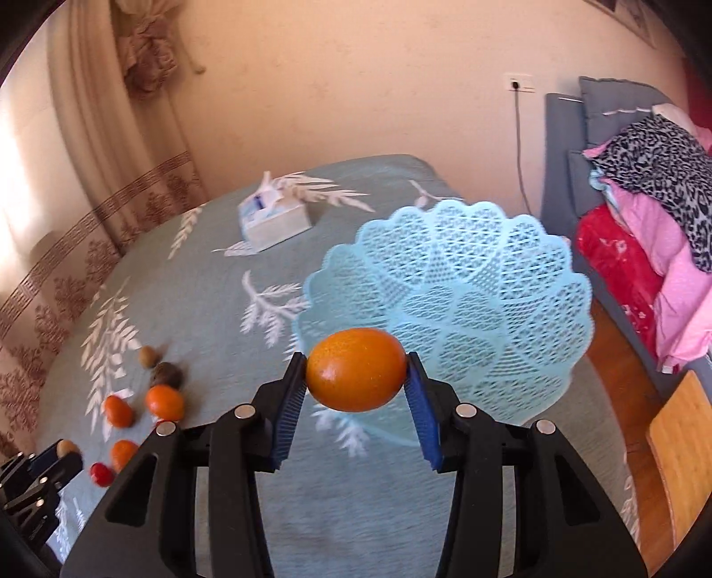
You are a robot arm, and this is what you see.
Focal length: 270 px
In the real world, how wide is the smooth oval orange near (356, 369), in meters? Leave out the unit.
0.040
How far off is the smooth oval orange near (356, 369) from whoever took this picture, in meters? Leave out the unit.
0.099
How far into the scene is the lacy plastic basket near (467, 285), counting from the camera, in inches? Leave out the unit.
9.4
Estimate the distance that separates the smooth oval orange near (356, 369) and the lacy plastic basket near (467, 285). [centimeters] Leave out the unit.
17.7
